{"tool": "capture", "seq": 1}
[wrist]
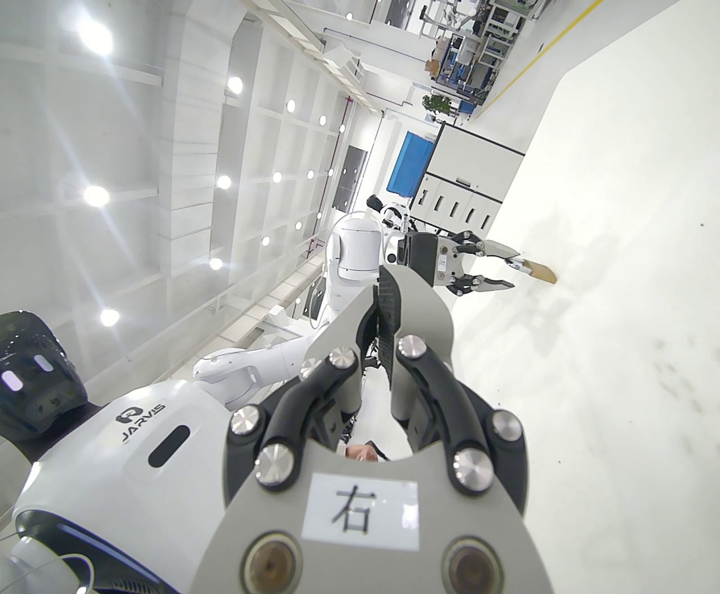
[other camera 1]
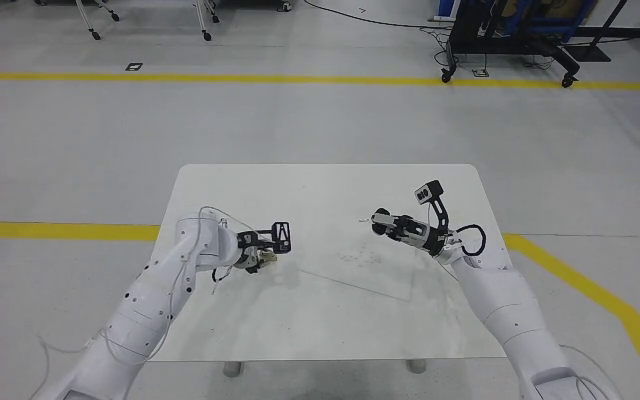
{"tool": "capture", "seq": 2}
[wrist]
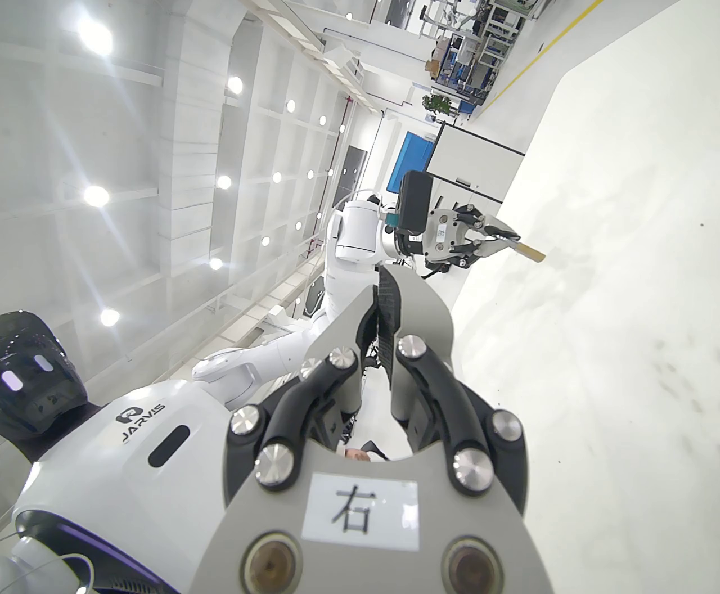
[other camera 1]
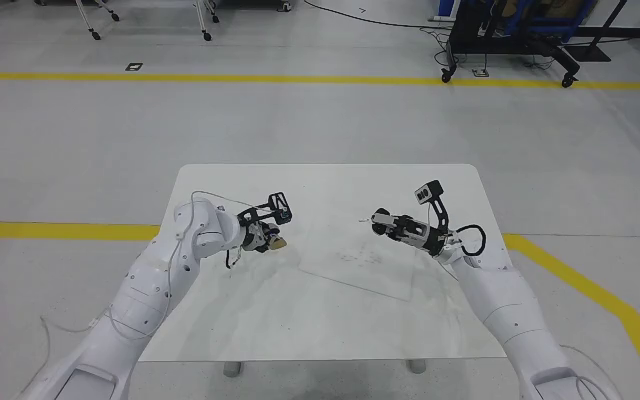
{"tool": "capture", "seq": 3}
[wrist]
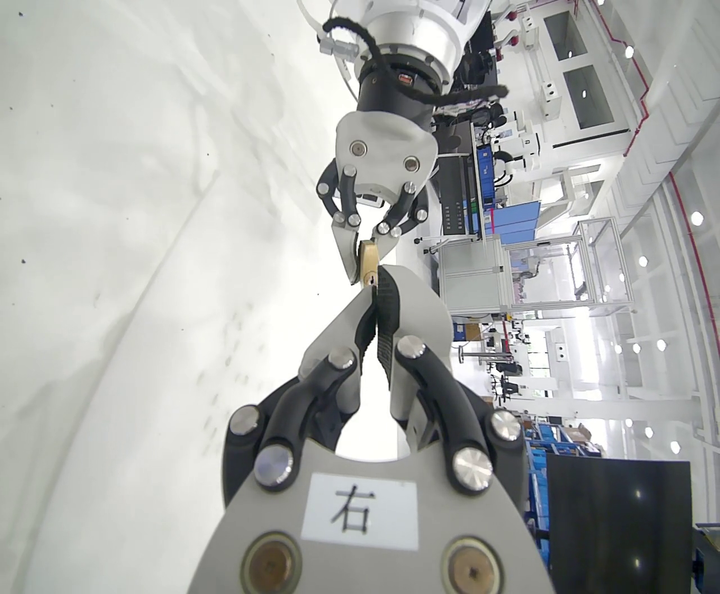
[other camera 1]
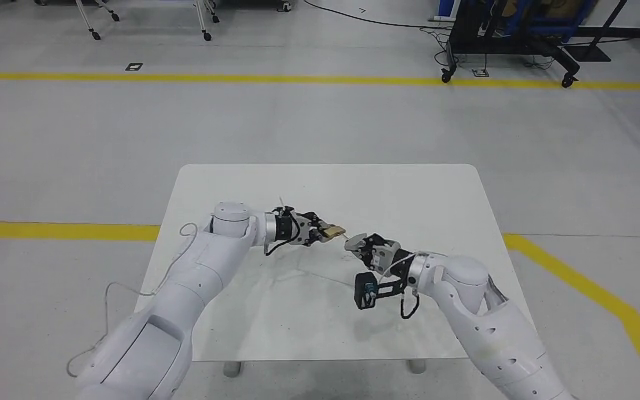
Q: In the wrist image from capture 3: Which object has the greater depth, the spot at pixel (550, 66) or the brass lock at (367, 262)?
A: the spot at pixel (550, 66)
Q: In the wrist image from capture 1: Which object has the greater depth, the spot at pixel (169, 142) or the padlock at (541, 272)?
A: the spot at pixel (169, 142)
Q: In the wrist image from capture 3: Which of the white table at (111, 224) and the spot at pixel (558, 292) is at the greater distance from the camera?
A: the spot at pixel (558, 292)
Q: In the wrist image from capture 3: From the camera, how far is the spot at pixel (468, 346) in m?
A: 4.74 m
